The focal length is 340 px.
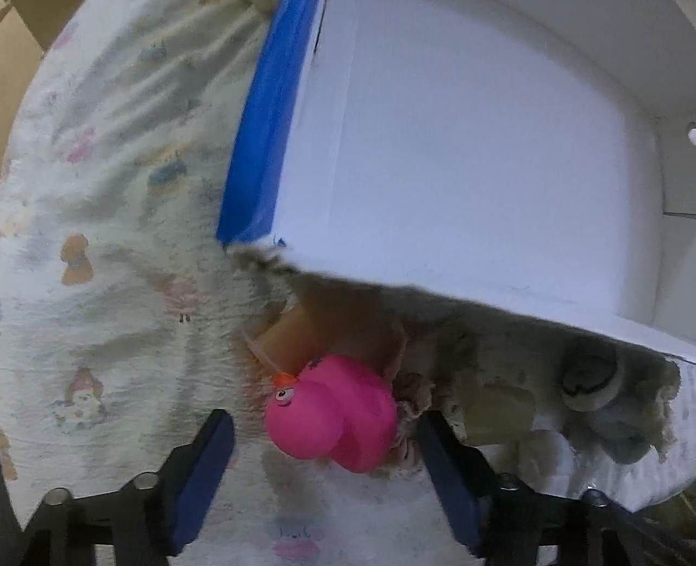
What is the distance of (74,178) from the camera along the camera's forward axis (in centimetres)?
12.6

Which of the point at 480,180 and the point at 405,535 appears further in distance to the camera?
the point at 480,180

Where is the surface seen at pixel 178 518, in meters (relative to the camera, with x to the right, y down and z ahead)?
(-0.040, 0.055, 0.058)

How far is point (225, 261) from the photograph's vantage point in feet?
0.453

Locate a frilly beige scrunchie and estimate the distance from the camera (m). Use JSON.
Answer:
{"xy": [412, 396], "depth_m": 0.138}

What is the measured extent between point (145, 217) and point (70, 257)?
4.6 cm

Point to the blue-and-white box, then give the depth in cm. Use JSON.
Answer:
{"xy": [466, 135], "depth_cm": 16.5}

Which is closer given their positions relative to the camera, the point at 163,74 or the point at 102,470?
the point at 102,470

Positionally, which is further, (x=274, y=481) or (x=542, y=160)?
(x=542, y=160)

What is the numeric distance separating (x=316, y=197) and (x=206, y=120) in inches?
2.82

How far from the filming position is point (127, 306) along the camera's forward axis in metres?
0.127

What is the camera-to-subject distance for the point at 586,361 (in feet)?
0.526

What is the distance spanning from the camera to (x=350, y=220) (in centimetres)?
15.6

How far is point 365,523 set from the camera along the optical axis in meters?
0.130

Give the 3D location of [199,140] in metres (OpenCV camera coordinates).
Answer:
(-0.071, -0.072, 0.143)

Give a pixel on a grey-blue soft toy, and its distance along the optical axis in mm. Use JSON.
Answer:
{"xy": [607, 396], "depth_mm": 144}

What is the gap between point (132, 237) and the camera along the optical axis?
0.131 meters

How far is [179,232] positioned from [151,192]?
0.087ft

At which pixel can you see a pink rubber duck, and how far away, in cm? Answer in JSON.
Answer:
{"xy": [330, 414], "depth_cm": 9.6}

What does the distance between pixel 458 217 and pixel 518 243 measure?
41 mm

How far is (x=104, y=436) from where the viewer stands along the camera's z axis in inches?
4.43
